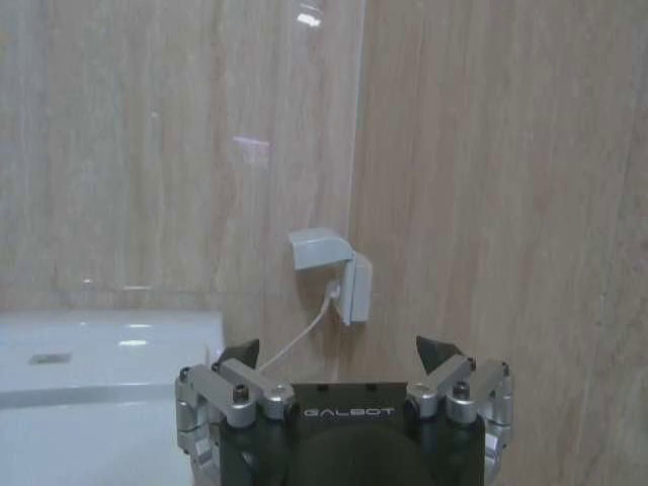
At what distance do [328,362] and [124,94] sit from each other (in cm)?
50.7

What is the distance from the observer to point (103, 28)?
53.7 cm

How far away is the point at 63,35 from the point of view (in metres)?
0.53

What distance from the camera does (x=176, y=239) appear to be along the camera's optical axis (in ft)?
1.92

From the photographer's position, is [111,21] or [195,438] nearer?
[195,438]

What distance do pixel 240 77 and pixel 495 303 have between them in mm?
470

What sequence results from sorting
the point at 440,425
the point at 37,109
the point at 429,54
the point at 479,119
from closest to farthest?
the point at 440,425 → the point at 479,119 → the point at 429,54 → the point at 37,109

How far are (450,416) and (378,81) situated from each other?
497mm

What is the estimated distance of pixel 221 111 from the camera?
0.56 meters

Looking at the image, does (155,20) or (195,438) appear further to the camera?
(155,20)

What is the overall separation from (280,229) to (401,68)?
0.28 m

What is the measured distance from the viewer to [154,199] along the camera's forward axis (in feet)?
1.88

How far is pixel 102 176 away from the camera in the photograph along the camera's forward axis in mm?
558

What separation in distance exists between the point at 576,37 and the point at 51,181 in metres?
0.71

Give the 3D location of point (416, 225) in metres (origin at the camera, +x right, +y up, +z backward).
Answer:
(0.112, 0.023, -0.414)

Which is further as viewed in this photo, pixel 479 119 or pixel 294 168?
pixel 294 168

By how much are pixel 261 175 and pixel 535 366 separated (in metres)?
0.45

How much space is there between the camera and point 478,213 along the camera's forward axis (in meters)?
0.31

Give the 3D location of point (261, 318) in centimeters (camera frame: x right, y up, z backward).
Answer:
(-12.2, -9.5, -61.0)

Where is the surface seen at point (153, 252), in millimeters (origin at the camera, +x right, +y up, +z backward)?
(-310, -4, -582)

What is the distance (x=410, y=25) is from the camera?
451 millimetres

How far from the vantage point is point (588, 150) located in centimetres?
21.5

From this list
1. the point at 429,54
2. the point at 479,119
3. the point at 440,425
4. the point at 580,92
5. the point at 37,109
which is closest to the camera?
the point at 440,425
